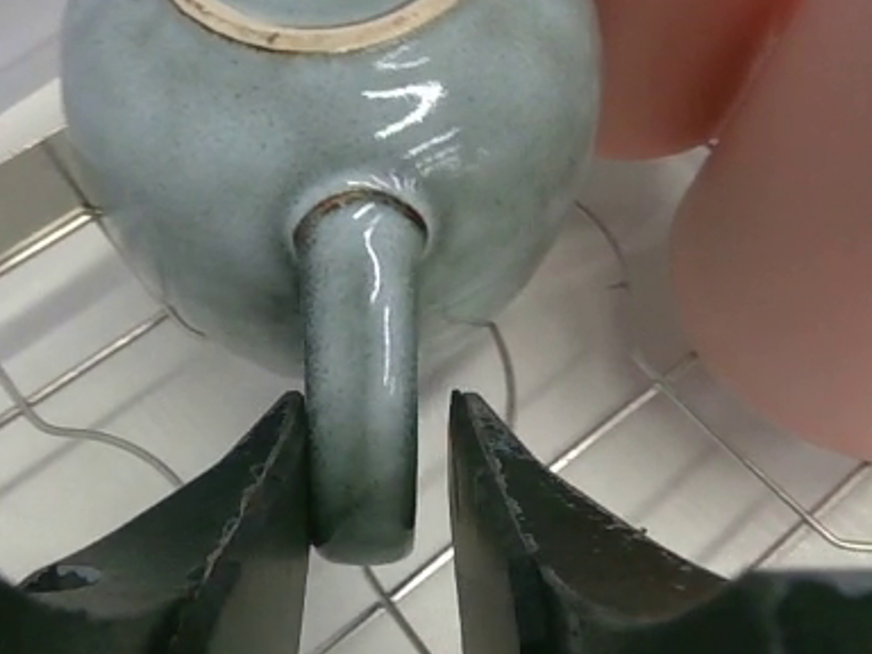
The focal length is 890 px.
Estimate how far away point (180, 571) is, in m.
0.08
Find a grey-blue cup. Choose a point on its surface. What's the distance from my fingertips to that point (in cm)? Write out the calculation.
Where the fingertips would meet: pixel (387, 412), depth ≈ 14.9 cm
Grey-blue cup: pixel (332, 44), depth ≈ 13.3 cm
Forward = object depth - fingertip depth = 13.3 - 14.9 = -1.6 cm
Right of the fingertips ≈ -0.8 cm
Down from the fingertips ≈ -5.7 cm
Straight-line distance = sqrt(forward^2 + right^2 + down^2) = sqrt((-1.6)^2 + (-0.8)^2 + (-5.7)^2) = 6.0 cm
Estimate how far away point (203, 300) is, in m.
0.15
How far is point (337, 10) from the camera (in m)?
0.14
